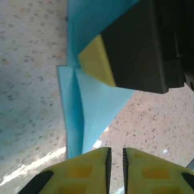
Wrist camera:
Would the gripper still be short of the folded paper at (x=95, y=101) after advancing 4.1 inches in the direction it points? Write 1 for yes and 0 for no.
0
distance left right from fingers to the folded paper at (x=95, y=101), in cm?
left 2.1
